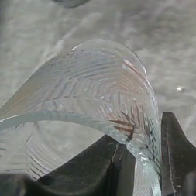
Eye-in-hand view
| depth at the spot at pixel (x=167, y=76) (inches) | 15.1 |
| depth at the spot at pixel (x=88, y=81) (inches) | 5.3 |
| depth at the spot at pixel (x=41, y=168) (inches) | 6.6 |
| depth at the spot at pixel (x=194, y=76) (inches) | 14.1 |
